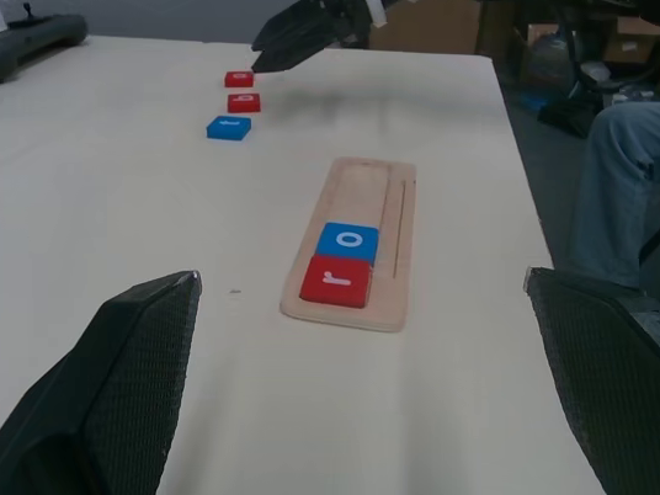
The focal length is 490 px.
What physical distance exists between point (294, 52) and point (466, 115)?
173 millimetres

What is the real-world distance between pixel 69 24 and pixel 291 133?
1.439 feet

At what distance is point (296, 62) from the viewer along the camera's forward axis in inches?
16.30

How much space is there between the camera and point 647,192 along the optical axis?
987mm

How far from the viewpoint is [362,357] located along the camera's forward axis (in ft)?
0.716

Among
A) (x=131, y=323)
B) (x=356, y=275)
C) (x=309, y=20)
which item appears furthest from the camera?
(x=309, y=20)

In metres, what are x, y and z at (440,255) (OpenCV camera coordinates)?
(0.064, 0.005, 0.283)

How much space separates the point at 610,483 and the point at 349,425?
125mm

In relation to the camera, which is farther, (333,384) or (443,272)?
(443,272)

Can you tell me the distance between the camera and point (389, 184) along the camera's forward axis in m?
0.349

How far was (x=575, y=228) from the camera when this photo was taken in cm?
107.3

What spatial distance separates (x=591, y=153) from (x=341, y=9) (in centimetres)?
83.7

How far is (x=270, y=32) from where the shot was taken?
403 millimetres

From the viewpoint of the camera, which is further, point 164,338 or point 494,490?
point 494,490

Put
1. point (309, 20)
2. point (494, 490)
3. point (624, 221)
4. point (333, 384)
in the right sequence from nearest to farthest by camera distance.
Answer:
point (494, 490)
point (333, 384)
point (309, 20)
point (624, 221)

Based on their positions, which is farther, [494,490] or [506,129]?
[506,129]

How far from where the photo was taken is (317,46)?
0.403 meters

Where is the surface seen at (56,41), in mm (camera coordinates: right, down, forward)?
(-365, -276, 631)

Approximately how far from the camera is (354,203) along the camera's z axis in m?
0.323

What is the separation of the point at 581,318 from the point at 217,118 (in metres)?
0.385

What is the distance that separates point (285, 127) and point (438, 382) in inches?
11.43

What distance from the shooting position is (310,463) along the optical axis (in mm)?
177

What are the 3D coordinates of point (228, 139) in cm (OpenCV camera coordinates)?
(-8.6, -9.2, 41.0)
